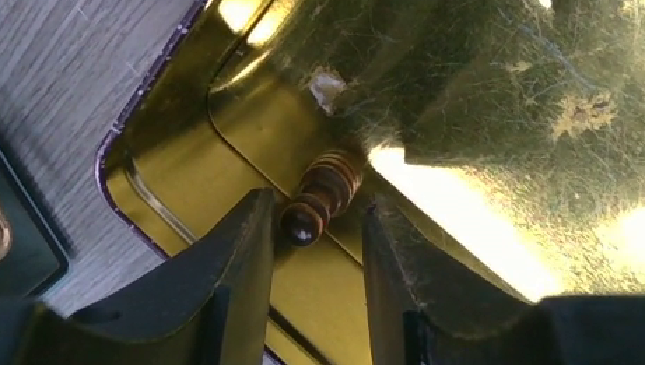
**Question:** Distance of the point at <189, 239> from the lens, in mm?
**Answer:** 141 millimeters

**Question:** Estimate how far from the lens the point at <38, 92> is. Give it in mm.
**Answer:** 201 millimeters

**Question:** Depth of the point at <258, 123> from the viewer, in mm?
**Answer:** 171 millimeters

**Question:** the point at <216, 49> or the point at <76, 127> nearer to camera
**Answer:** The point at <216, 49>

